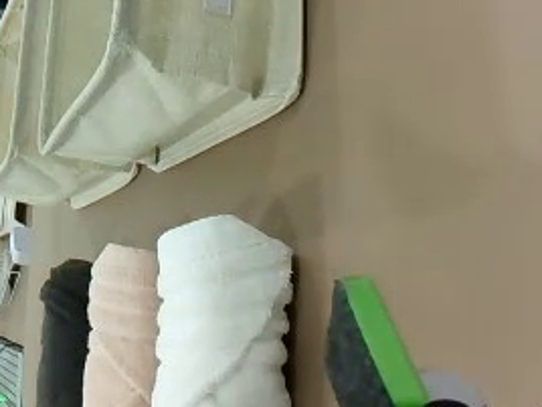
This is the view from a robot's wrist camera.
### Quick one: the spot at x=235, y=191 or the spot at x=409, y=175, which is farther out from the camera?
The more distant is the spot at x=235, y=191.

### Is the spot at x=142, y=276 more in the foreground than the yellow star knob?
I can't tell, because I don't see any yellow star knob.

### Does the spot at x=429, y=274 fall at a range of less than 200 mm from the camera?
no

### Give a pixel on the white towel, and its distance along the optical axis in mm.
x=219, y=387, 410 mm

